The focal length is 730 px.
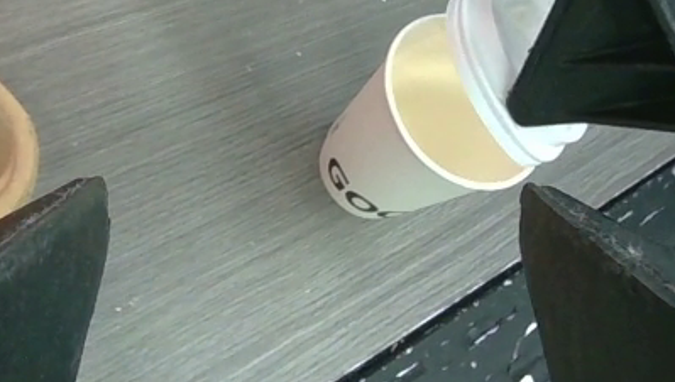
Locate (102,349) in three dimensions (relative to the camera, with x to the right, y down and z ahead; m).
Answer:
(-0.110, 0.073, 0.348)

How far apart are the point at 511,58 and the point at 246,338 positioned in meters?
0.196

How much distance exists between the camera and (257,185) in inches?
15.87

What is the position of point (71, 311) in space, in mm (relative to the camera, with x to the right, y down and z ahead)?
(-47, 21, 130)

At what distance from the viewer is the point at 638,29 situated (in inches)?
8.67

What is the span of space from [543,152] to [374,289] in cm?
15.5

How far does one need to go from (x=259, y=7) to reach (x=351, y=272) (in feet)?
0.548

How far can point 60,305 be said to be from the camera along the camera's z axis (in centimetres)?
12.4

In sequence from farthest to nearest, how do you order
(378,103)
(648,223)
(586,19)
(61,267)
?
(648,223) > (378,103) > (586,19) > (61,267)

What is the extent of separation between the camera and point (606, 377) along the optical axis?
0.109 metres

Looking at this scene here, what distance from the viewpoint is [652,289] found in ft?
0.303

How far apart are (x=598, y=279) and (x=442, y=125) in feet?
0.750

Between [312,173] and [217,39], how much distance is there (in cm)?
9.5

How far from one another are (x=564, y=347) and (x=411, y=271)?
301 mm

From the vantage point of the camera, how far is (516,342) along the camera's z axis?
0.443m

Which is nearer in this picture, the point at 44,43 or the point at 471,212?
the point at 44,43

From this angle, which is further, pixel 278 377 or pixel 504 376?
pixel 504 376

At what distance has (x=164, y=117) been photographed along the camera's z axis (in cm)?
39.2

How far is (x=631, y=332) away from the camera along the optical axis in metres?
0.099

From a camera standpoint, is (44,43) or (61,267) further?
(44,43)

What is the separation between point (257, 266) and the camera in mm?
391

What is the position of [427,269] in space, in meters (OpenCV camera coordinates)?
(0.052, 0.045, 0.433)

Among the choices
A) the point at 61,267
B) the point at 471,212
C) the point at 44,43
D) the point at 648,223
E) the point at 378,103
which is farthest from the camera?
the point at 648,223
